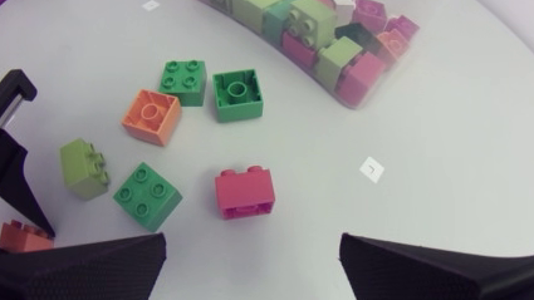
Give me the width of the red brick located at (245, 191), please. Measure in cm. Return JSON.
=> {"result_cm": 3.2}
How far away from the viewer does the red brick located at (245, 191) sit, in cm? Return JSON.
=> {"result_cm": 15.8}
